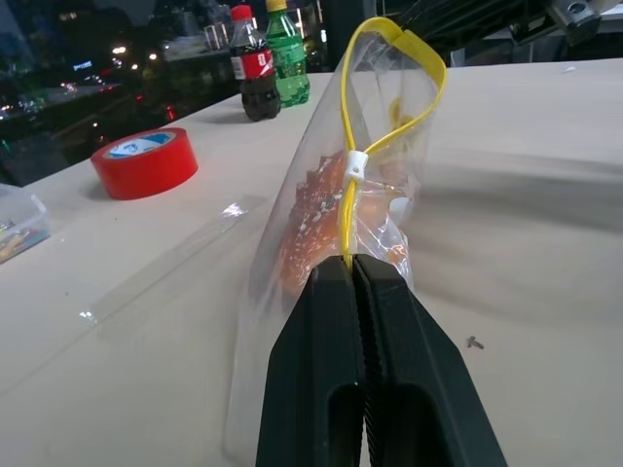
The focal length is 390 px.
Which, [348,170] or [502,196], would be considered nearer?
[348,170]

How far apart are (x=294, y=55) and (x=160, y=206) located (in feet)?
1.094

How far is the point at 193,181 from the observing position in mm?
435

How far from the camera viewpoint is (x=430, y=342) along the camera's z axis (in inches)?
2.58

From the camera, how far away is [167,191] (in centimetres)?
42.7

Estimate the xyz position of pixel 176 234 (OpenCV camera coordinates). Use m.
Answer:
(-0.117, -0.002, 0.333)

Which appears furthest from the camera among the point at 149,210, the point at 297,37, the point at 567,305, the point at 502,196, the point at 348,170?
the point at 297,37

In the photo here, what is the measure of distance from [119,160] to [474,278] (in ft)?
1.240

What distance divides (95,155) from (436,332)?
47.5 cm

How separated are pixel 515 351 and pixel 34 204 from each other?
0.476 m

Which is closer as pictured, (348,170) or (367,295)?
(367,295)

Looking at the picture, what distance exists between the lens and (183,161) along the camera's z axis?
1.443 ft

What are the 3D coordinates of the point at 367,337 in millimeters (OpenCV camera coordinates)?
(10, 18, 70)

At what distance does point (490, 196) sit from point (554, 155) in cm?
8.6

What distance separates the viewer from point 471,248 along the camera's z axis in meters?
0.238

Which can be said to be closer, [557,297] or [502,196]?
[557,297]

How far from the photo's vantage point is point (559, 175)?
0.951 feet

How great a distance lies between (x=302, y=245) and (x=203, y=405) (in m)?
0.092

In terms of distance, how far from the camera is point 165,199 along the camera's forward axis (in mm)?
406

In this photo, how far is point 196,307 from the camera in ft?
0.800

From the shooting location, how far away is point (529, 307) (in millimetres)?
190

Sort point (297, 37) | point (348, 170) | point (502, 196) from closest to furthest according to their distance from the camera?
point (348, 170) → point (502, 196) → point (297, 37)

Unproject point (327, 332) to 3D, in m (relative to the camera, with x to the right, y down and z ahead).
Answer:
(0.003, 0.016, 0.066)
